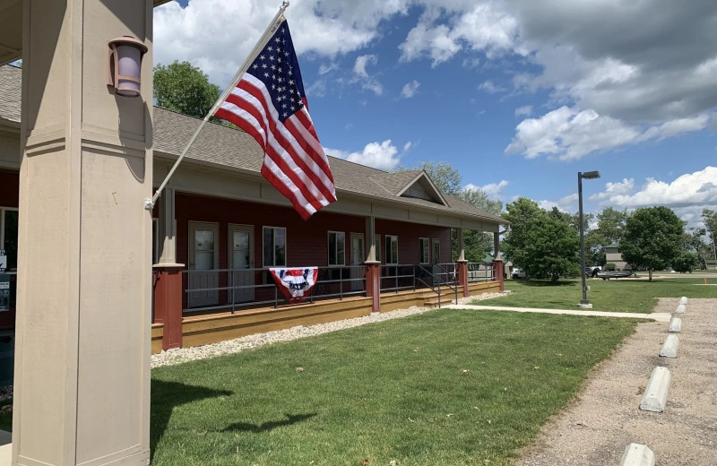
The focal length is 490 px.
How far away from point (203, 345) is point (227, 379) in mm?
3073

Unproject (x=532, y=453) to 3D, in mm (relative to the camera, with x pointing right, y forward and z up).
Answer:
(1507, 4230, -1910)

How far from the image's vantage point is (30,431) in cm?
343

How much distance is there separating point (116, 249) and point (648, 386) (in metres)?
6.38

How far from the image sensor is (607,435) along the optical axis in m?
4.72

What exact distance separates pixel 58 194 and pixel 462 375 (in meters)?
5.62

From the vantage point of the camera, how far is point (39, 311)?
344cm

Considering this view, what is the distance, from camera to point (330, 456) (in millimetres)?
4109

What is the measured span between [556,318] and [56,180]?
13324 mm

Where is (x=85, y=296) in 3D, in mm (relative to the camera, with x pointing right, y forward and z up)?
(-1888, 3385, -437)

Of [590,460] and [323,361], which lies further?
[323,361]

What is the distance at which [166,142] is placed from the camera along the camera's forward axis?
9883 millimetres

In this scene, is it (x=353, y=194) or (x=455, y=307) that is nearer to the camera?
(x=353, y=194)

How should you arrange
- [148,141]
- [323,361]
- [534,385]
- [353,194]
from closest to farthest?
1. [148,141]
2. [534,385]
3. [323,361]
4. [353,194]

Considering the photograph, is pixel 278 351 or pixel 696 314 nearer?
pixel 278 351

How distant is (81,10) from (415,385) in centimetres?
543

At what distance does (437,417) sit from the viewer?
16.9 ft

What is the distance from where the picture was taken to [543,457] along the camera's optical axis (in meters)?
4.16

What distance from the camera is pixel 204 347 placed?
9539 mm

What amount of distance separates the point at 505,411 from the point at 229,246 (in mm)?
9480

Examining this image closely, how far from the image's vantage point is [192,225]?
482 inches

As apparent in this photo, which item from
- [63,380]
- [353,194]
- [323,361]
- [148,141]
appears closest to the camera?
[63,380]

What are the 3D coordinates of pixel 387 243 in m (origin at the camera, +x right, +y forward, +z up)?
(1.23, 20.67, -0.44)
